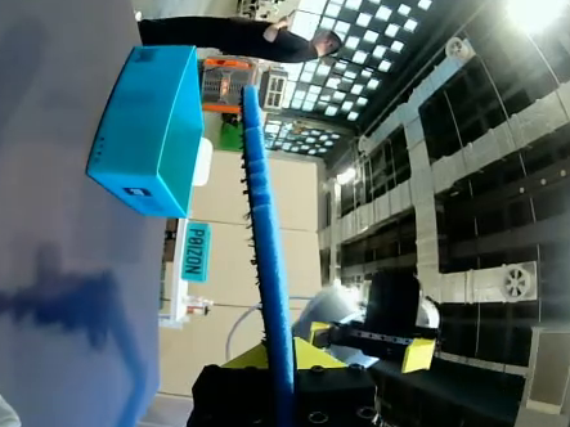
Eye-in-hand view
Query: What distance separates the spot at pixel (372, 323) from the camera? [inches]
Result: 11.7 inches
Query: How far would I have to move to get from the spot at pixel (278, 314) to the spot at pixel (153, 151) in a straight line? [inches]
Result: 16.2 inches
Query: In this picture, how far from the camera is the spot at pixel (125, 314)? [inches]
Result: 23.1 inches
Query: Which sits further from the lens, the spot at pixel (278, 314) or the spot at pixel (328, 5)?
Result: the spot at pixel (328, 5)
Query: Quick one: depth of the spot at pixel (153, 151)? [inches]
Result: 15.8 inches
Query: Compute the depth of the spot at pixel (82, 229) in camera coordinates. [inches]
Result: 15.0 inches
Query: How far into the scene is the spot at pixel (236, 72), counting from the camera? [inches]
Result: 129.3 inches
